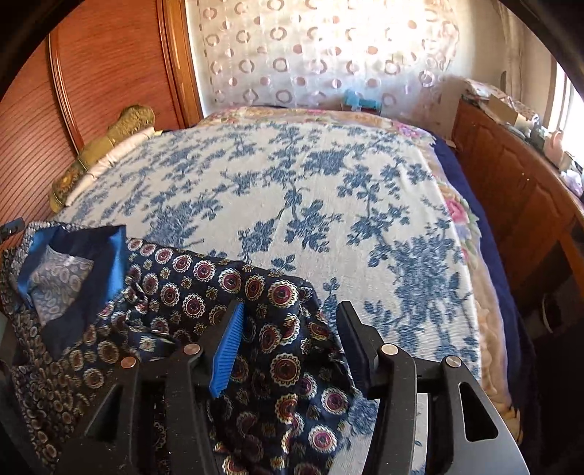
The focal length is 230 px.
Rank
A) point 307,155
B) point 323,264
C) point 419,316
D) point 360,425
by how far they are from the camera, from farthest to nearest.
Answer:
point 307,155 > point 323,264 > point 419,316 > point 360,425

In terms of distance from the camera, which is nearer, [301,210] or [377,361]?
[377,361]

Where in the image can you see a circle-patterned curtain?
[321, 50]

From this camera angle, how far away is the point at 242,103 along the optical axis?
72.54 inches

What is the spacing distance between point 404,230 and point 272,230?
0.12m

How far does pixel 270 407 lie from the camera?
0.282ft

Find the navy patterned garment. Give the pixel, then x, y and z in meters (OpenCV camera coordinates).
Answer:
[277,369], at (-0.007, 0.054, 0.092)

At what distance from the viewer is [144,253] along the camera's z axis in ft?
0.47

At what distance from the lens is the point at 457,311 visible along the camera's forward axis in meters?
0.14

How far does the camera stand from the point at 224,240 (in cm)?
19.1

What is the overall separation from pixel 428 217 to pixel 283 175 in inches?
6.64

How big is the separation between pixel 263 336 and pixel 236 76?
230.8 cm

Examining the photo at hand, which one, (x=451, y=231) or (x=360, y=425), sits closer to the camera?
(x=360, y=425)

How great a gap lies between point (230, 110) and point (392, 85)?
132.4 cm

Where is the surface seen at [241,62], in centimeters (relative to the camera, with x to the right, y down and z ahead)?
(-46.4, -169.8, 150.2)

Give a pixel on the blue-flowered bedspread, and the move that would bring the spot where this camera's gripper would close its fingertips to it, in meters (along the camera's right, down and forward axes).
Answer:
[292,190], offset (-0.001, -0.098, 0.104)

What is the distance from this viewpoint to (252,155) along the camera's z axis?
289 mm

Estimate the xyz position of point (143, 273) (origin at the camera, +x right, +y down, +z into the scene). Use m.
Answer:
(-0.107, 0.017, 0.138)

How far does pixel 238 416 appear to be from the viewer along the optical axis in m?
0.09

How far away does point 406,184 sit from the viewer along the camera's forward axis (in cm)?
24.2
